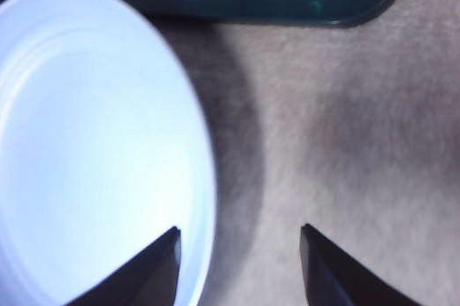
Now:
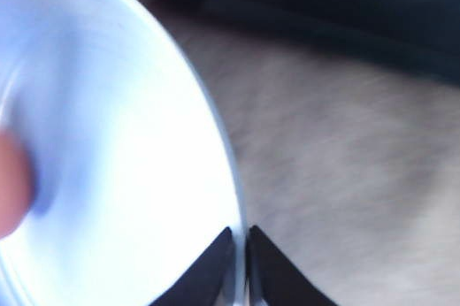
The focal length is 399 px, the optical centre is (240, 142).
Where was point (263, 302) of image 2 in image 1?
on the gripper
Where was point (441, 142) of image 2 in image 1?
[241, 72]
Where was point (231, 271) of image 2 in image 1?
on the gripper
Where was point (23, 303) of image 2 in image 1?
out of view
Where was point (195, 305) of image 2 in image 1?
on the gripper
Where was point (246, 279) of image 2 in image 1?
on the gripper
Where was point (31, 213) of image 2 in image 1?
out of view
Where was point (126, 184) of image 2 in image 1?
out of view
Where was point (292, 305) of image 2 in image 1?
on the gripper
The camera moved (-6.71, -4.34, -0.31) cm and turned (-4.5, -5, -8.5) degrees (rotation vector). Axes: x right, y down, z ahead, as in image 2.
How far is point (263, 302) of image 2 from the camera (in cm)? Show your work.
Match in image 1: it moves with the camera, so can't triangulate
Estimated depth ≈ 8.4 cm
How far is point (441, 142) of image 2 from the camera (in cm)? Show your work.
Match in image 1: (241, 72)
Lens distortion: small
Corrected for the turn = (241, 72) rotated by (4.5, 5, 8.5) degrees = (289, 42)
Disparity in x = 289 − 441 = -152 px
Pixels from centre = 289 − 240 = 49 px
Depth = (focal length × move right − pixels from centre × move ahead) / disparity = (399 × (-6.71) − 49 × (-0.31)) / (-152) = (-2677.29 − (-15.19)) / (-152) = -2662.1 / (-152) = 17.5 cm
